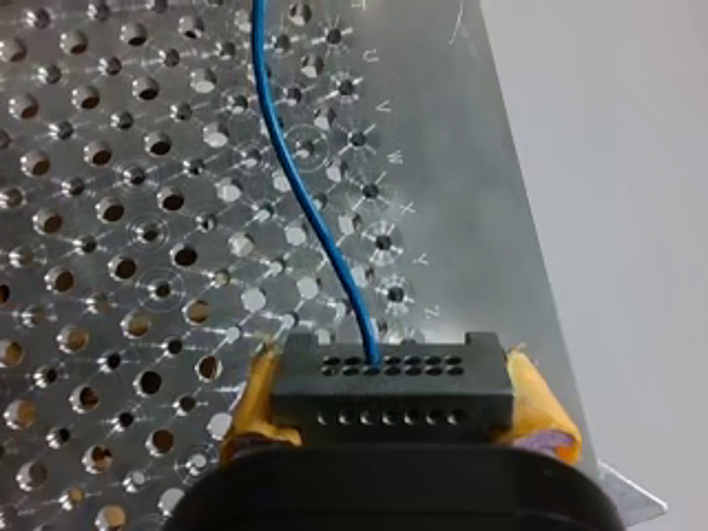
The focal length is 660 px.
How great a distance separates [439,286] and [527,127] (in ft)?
0.262

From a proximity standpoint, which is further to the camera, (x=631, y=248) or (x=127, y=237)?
(x=631, y=248)

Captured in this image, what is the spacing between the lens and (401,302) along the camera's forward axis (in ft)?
0.806

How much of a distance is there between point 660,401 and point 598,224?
0.078 m

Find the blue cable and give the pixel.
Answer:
(317, 222)

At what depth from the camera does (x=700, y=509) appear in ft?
0.888

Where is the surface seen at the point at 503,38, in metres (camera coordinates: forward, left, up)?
(0.277, -0.062, 0.094)

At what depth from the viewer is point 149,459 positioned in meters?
0.223

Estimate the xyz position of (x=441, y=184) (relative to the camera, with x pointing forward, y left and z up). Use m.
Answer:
(0.255, -0.034, 0.031)

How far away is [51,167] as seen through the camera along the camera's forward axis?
0.231 metres

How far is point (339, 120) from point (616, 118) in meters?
0.122

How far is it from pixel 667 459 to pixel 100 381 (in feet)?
0.730

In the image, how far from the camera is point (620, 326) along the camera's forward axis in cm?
27.2

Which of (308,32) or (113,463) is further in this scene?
(308,32)

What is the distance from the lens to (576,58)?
0.928 ft

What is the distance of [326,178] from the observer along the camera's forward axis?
247 millimetres

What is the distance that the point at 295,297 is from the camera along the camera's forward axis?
0.239 metres

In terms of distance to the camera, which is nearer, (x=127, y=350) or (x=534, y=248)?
(x=127, y=350)
